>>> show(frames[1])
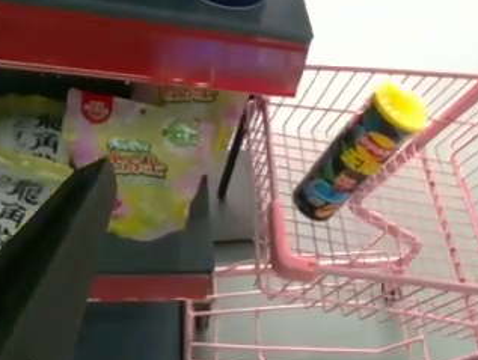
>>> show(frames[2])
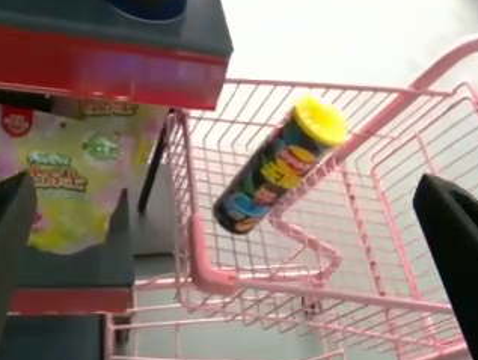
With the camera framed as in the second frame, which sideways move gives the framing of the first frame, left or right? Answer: left
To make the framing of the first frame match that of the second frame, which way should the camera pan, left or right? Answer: right
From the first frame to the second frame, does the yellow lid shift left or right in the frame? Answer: left
